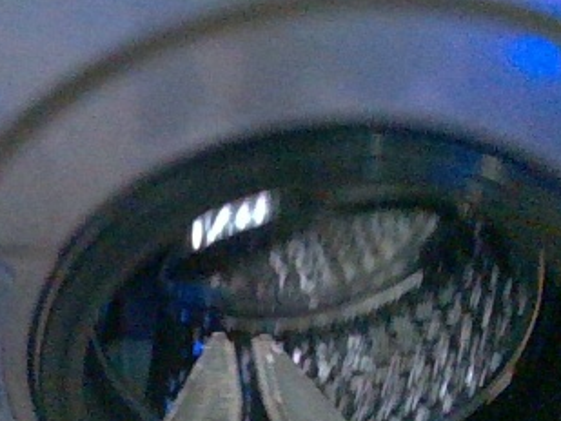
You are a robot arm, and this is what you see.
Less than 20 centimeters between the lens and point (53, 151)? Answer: nope
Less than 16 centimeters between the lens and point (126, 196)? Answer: nope
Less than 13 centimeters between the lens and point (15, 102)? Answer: nope
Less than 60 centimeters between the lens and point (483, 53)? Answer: yep
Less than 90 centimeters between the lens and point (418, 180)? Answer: yep
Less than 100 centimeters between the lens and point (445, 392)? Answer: yep
